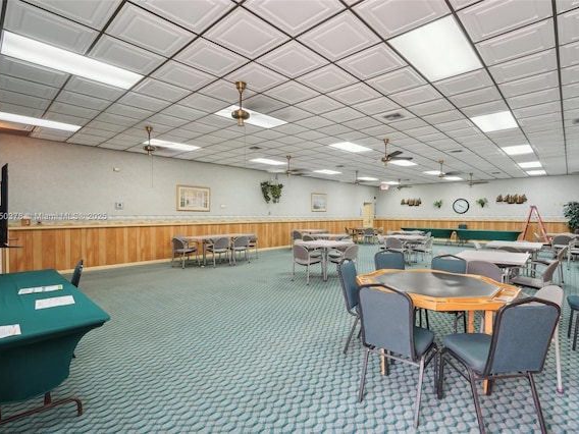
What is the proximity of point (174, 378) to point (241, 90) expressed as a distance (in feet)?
11.6

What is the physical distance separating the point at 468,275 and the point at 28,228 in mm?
8544

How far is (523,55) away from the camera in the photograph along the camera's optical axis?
10.5 feet

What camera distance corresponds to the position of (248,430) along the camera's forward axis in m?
2.00

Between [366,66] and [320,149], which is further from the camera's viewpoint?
[320,149]

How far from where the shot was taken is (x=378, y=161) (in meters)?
9.72

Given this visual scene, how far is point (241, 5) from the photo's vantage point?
8.59 feet

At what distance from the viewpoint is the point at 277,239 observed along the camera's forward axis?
41.3 ft

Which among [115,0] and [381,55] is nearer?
[115,0]

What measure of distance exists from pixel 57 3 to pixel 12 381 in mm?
2918

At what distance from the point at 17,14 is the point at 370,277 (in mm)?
4057

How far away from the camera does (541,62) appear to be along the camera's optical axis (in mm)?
3328

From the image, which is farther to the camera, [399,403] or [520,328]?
[399,403]

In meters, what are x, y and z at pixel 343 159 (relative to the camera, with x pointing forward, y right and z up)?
(9.50, 1.72, 1.84)

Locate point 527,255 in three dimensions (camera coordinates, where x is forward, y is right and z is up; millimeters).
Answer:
(4449, 3661, -586)

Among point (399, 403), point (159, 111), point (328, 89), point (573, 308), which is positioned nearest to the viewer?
point (399, 403)

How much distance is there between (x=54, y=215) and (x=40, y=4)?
6191 millimetres

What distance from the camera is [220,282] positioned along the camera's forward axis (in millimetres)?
6307

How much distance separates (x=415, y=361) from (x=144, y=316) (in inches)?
145

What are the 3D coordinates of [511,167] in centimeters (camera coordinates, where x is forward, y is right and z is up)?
(1066, 815, 182)

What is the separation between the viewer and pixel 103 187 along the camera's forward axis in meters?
8.20

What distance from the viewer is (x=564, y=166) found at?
33.9 feet

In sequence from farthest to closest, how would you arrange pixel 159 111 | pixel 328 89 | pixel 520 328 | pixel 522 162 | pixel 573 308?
pixel 522 162 > pixel 159 111 > pixel 328 89 > pixel 573 308 > pixel 520 328
